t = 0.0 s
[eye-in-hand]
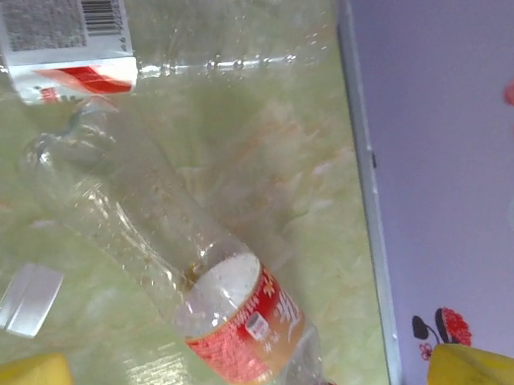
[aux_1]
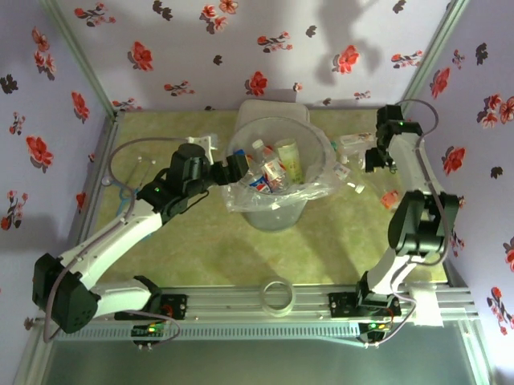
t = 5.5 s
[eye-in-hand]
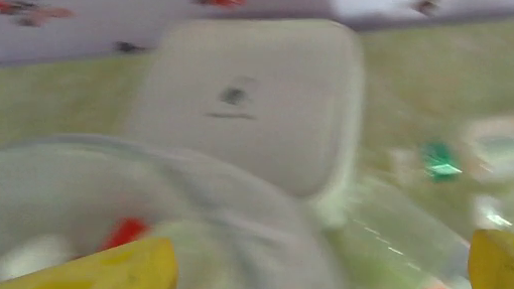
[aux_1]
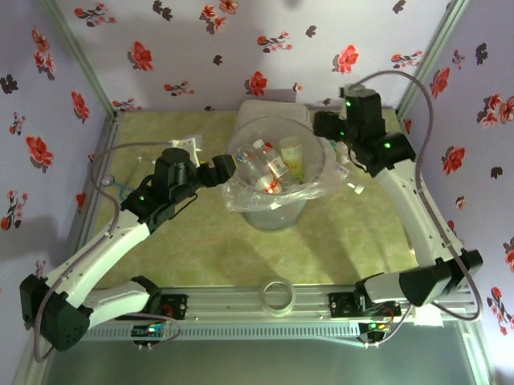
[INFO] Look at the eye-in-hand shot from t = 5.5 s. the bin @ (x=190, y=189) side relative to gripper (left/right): left
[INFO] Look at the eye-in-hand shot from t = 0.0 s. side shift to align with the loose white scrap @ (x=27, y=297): left: 9.8cm
